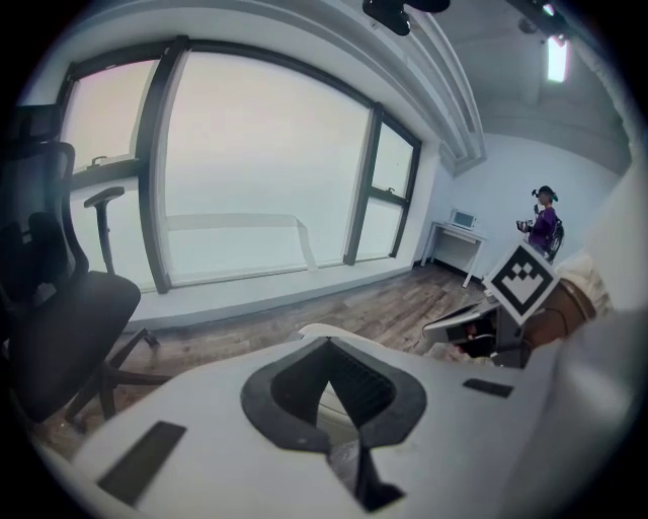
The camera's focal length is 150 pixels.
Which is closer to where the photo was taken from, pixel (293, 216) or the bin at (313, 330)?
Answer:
the bin at (313, 330)
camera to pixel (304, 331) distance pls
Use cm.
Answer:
36.6 cm
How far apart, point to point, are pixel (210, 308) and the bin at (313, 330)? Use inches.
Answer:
30.2 in
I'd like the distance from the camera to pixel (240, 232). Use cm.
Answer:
101.8 cm
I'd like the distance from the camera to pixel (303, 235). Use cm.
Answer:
131.6 cm
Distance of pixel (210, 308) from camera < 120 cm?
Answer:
yes
